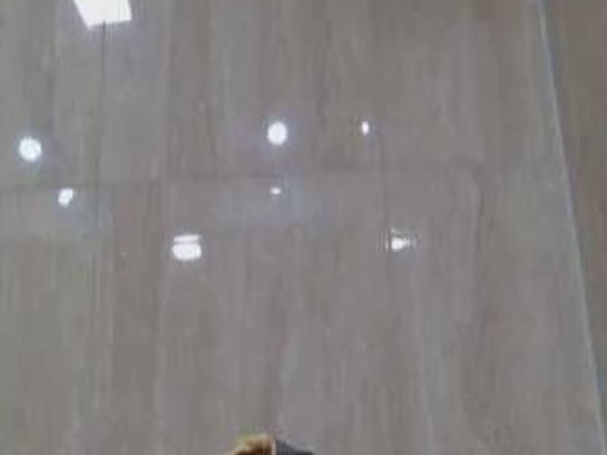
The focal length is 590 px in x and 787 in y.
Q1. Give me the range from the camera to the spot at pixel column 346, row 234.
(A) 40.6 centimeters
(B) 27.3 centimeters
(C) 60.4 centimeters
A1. (C) 60.4 centimeters

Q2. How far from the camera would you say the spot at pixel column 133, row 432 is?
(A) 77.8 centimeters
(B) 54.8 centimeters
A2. (B) 54.8 centimeters

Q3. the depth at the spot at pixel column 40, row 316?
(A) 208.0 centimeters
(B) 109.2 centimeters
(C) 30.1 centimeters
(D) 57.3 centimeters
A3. (D) 57.3 centimeters

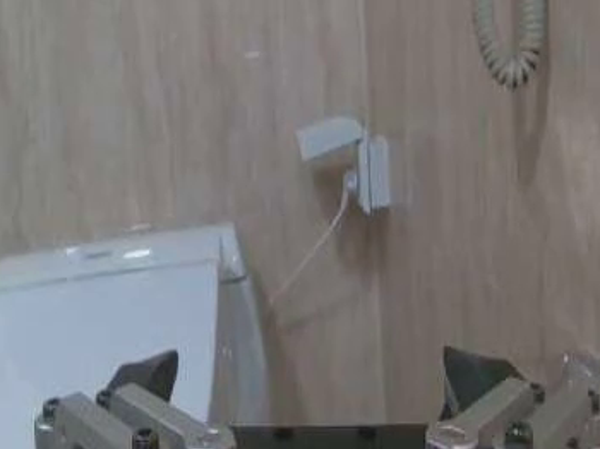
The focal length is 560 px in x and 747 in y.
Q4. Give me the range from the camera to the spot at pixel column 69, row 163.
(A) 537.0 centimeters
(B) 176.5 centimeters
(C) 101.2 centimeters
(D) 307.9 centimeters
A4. (C) 101.2 centimeters

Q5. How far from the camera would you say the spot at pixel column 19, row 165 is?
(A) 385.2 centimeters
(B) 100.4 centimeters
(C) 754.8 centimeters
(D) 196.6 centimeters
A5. (B) 100.4 centimeters

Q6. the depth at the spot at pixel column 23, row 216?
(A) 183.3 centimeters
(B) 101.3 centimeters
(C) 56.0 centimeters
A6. (B) 101.3 centimeters

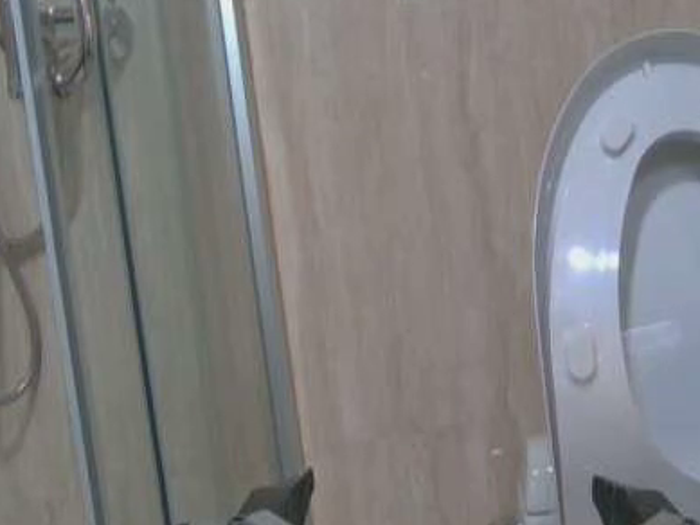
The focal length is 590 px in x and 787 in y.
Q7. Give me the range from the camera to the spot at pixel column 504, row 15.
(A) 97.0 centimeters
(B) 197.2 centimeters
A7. (A) 97.0 centimeters

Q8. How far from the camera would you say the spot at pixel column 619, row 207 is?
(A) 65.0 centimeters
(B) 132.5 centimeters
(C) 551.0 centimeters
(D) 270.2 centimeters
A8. (A) 65.0 centimeters

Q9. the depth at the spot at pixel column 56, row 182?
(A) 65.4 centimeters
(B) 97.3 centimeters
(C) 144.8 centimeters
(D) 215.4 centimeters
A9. (A) 65.4 centimeters

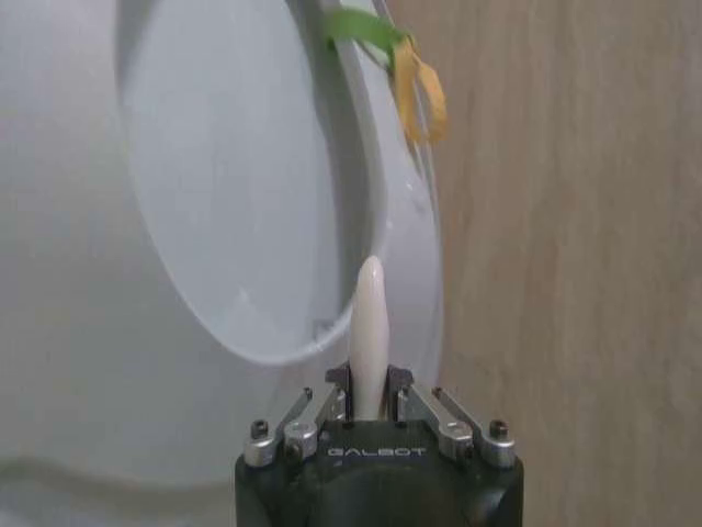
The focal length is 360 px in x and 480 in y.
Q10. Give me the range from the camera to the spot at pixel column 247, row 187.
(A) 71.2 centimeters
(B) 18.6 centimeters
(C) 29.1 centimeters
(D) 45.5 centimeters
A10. (C) 29.1 centimeters

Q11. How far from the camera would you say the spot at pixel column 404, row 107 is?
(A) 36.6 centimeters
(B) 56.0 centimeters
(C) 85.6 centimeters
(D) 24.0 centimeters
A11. (A) 36.6 centimeters

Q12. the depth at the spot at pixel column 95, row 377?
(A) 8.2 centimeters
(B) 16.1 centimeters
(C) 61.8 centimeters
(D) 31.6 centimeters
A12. (B) 16.1 centimeters

